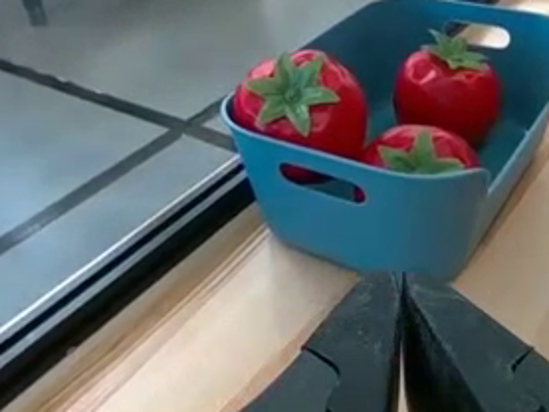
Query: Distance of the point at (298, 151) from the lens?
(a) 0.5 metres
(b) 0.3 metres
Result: b
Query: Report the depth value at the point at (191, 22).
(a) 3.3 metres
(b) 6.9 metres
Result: a
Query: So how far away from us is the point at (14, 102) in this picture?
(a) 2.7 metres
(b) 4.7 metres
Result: a
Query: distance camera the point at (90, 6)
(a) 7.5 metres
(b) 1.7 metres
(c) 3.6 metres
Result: c
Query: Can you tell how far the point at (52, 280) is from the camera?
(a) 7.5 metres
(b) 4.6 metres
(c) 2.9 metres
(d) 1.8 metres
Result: d
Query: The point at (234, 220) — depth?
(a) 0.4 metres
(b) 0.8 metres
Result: a
